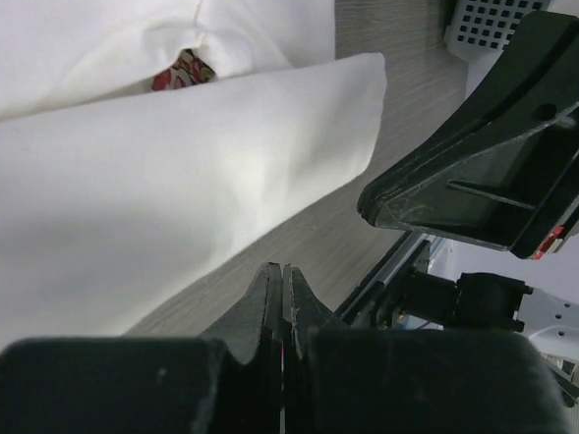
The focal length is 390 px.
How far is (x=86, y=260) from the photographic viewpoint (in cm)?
12.4

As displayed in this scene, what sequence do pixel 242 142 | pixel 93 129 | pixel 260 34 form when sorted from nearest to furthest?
1. pixel 93 129
2. pixel 242 142
3. pixel 260 34

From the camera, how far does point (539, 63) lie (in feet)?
0.551

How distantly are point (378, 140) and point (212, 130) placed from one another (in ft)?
0.845

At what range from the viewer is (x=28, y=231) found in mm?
109

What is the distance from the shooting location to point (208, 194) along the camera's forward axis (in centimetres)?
16.2

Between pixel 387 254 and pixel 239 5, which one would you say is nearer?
pixel 239 5

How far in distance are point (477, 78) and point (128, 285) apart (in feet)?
2.136

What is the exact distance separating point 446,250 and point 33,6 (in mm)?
735

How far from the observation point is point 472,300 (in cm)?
45.9

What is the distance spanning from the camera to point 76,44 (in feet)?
0.400

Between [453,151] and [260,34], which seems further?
[260,34]

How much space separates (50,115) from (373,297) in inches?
15.62

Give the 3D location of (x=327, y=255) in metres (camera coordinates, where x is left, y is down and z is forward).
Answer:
(-0.034, 0.034, 0.341)

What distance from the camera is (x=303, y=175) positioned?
213 millimetres

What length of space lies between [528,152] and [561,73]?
0.113 ft

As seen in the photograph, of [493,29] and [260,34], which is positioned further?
[493,29]

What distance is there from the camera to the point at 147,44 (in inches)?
5.54

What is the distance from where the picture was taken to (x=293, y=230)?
0.942 feet

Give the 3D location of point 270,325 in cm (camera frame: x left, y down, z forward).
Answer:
(0.4, 2.4, 8.6)

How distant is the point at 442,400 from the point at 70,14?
0.145 m

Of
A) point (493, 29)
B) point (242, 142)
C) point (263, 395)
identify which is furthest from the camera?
point (493, 29)

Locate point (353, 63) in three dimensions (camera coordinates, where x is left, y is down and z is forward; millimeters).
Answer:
(-39, -94, 237)
